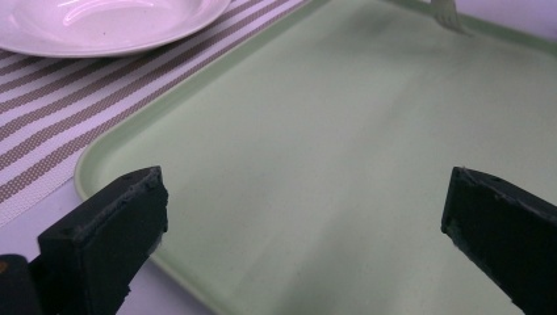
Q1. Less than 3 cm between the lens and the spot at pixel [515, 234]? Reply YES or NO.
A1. NO

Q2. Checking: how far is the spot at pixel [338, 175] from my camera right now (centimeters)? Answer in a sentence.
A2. Measured from the camera, the spot at pixel [338, 175] is 18.3 cm away.

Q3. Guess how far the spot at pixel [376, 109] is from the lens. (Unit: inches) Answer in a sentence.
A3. The spot at pixel [376, 109] has a depth from the camera of 8.8 in.

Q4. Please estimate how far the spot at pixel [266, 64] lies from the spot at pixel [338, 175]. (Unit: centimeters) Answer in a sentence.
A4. In the real scene, the spot at pixel [266, 64] and the spot at pixel [338, 175] are separated by 12.3 cm, point to point.

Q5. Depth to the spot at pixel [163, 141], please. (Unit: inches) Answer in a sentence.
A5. The camera is separated from the spot at pixel [163, 141] by 7.4 in.

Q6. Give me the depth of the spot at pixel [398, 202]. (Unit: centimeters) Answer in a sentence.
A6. Relative to the camera, the spot at pixel [398, 202] sits at a depth of 17.3 cm.

